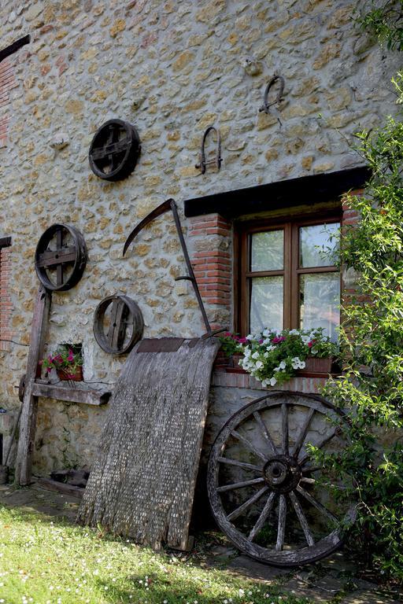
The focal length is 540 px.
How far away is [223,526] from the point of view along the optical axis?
12.3 ft

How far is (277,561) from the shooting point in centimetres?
340

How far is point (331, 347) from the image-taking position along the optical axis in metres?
3.47

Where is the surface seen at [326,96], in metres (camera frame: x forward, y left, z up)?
(3.99, -0.92, 1.52)

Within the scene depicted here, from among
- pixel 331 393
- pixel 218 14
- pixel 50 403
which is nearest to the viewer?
pixel 331 393

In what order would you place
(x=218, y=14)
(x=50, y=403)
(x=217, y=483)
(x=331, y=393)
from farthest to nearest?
(x=50, y=403), (x=218, y=14), (x=217, y=483), (x=331, y=393)

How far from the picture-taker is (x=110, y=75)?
5.46 m

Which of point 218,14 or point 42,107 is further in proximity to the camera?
point 42,107

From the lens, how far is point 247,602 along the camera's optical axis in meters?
2.93

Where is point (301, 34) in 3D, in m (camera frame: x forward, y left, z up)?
(4.12, -0.76, 2.04)

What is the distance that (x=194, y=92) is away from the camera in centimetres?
477

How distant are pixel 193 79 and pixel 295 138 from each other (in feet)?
4.10

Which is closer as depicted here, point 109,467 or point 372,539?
point 372,539

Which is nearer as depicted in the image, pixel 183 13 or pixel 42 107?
pixel 183 13

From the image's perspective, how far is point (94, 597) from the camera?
9.62 feet

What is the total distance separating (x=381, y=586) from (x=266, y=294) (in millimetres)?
2269

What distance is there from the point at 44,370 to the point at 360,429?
3647mm

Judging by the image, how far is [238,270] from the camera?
4668 mm

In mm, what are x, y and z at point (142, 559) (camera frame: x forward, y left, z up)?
(3480, 377, -1658)

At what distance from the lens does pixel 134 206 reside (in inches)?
204

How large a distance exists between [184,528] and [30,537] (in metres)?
1.12

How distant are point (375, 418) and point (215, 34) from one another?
11.3ft

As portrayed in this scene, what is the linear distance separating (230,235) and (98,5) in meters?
2.98
